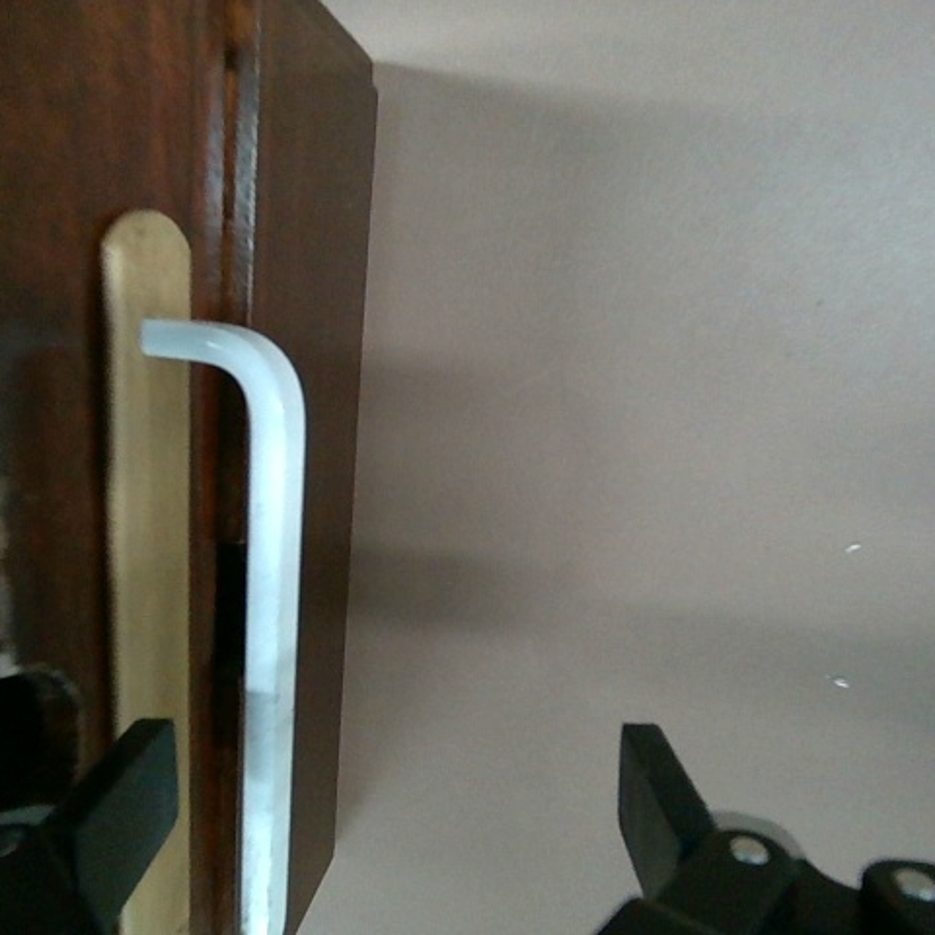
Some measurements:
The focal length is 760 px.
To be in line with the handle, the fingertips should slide 0.03 metres left.
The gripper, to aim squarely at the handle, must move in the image up.
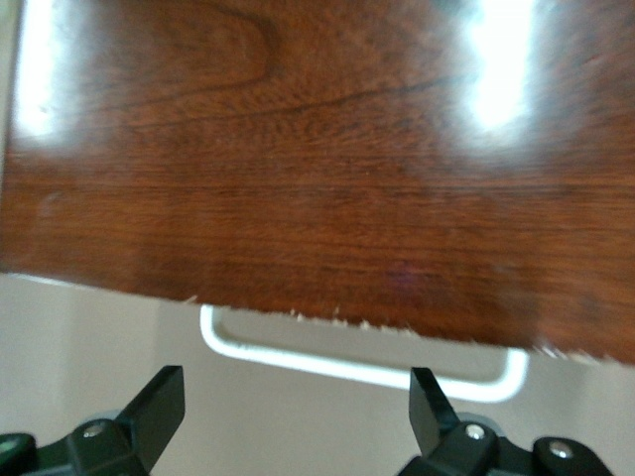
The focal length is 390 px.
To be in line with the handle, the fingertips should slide 0.09 metres right.
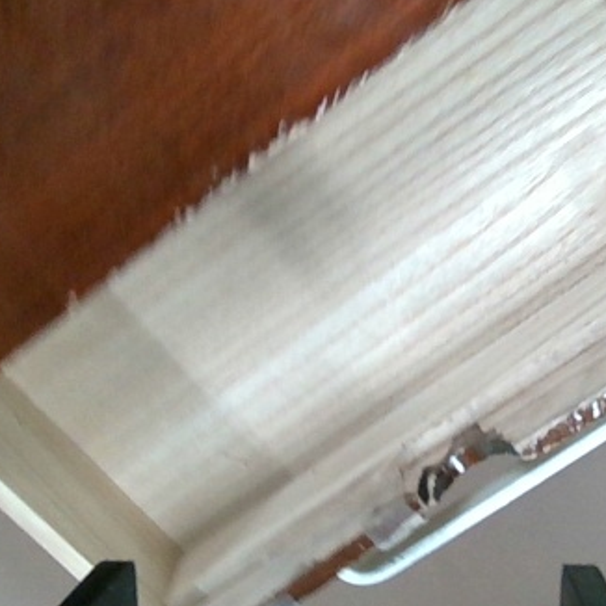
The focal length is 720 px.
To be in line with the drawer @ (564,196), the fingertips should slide 0.08 metres right.
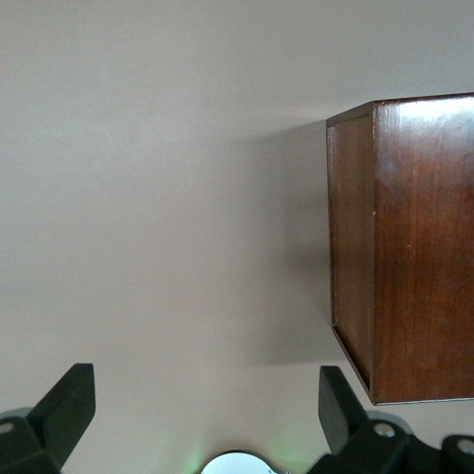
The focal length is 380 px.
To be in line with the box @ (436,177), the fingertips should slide 0.22 metres right.
